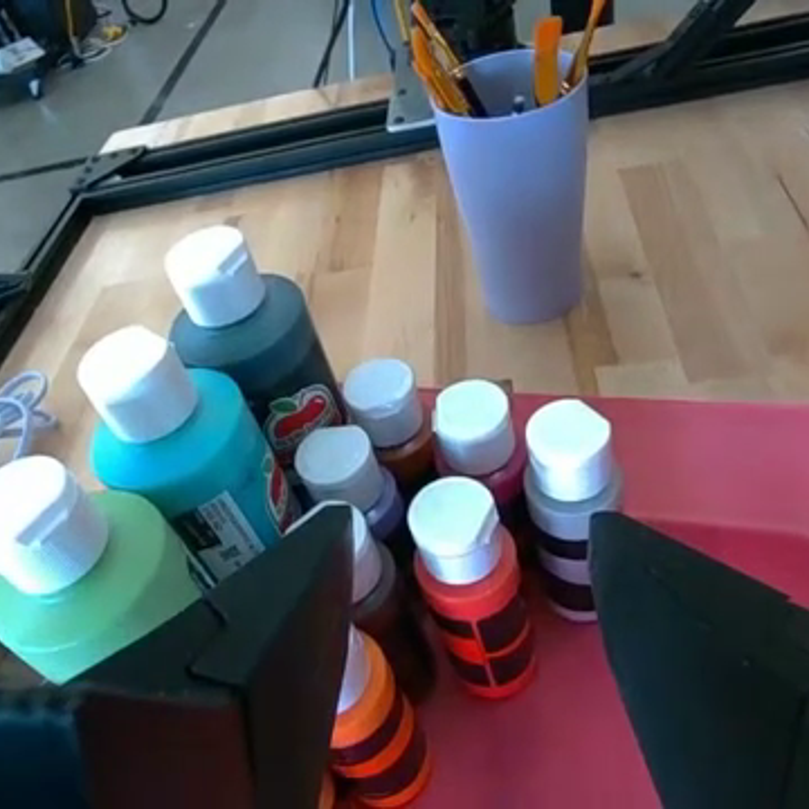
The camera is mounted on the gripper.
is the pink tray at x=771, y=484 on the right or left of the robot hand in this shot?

right

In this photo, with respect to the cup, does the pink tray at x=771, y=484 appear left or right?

right

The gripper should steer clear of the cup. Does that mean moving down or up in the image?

down

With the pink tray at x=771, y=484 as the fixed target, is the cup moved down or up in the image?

down

